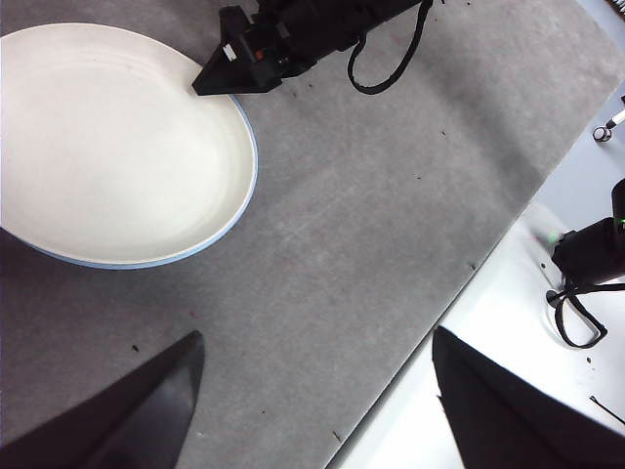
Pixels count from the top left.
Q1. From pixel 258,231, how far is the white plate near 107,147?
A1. ~5.1 in

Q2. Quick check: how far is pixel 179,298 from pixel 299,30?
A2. roughly 8.5 in

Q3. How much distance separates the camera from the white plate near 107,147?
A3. It's roughly 13.1 in from the lens.

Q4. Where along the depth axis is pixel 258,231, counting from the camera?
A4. Depth: 14.7 in.

